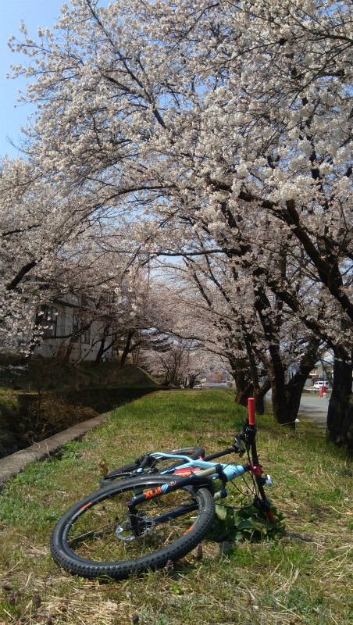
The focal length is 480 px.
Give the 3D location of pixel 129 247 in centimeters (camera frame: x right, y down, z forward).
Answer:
(-83, -115, 855)

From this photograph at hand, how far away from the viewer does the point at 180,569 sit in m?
2.74

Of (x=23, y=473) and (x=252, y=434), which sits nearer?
(x=252, y=434)

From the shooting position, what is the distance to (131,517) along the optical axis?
3.02m

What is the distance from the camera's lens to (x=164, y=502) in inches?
146

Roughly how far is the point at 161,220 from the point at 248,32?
10.3ft

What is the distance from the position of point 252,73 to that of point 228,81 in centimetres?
96

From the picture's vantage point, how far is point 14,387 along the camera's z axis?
14180 millimetres

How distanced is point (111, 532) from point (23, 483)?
2.01 meters

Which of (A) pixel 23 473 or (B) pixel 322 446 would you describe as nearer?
(A) pixel 23 473

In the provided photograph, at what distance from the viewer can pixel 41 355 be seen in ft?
65.5

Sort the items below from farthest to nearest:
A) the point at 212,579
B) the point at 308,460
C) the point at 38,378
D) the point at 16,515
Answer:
the point at 38,378 → the point at 308,460 → the point at 16,515 → the point at 212,579

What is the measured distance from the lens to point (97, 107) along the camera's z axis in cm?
691

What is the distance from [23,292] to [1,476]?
379 inches

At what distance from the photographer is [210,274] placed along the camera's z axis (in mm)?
12633

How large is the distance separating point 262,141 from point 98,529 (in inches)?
186

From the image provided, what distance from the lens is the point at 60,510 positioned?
3957 mm

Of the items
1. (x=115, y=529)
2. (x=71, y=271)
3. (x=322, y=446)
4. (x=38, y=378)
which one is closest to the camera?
(x=115, y=529)

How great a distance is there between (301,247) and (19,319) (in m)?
9.79

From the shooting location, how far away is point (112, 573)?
2605mm

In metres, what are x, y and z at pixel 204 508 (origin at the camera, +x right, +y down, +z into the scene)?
(0.16, 1.16, 2.85)

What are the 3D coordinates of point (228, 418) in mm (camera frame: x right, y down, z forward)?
(1090, 2222, 10164)

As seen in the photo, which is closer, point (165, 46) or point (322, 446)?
point (165, 46)
